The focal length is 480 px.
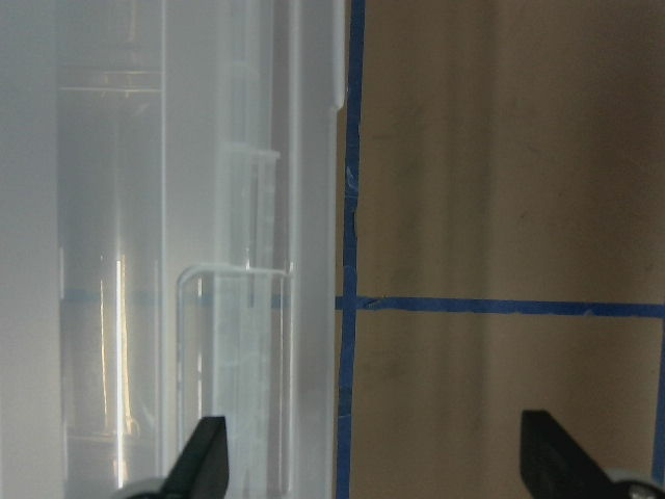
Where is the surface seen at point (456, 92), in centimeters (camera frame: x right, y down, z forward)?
(8.6, -11.1, 34.2)

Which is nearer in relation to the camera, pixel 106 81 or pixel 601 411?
pixel 106 81

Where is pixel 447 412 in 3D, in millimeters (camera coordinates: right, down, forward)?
(83, 120, 357)

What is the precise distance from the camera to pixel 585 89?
0.342m

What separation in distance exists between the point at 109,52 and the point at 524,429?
319 mm

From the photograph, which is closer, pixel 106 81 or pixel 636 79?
pixel 106 81

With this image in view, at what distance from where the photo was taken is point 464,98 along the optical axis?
1.123ft

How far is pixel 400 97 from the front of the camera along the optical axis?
342mm

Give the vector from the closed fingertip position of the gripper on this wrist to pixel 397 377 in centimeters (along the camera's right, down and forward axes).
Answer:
(3.4, 3.7, 19.5)

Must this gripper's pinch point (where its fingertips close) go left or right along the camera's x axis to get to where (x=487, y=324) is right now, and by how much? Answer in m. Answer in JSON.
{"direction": "right", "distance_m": 0.100}

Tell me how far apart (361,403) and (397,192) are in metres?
0.157

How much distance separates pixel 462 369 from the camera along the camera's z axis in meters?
0.355

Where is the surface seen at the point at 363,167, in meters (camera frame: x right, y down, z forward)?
(0.020, -0.058, 0.345)

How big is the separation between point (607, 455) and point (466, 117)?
0.272 metres

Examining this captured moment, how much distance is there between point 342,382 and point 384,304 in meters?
0.065

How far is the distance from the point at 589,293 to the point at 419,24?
0.229 m

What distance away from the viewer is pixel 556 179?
34.6 cm

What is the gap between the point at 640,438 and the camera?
35.9 cm

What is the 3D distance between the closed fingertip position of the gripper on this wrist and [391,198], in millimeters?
211

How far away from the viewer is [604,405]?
357mm

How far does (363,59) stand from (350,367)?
0.221 m

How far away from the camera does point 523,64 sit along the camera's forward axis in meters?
0.341

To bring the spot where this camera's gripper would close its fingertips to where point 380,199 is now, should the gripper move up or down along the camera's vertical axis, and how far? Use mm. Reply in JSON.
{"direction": "up", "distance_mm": 94}

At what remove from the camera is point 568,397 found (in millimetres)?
357
